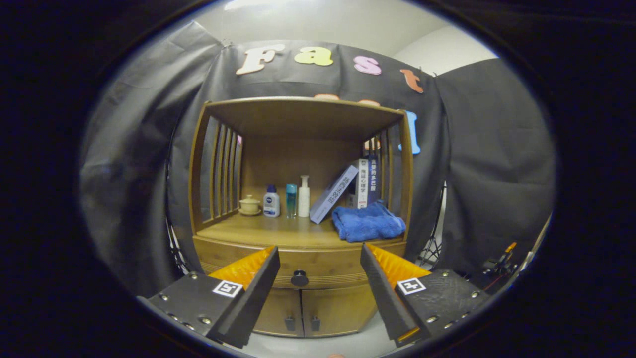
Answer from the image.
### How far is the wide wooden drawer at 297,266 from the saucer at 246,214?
33.4 centimetres

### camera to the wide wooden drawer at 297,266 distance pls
32.0 centimetres

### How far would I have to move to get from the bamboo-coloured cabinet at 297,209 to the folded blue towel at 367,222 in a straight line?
34.9 centimetres

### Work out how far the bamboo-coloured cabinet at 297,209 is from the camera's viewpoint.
64.9 centimetres

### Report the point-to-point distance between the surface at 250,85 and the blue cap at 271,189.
66.6 centimetres

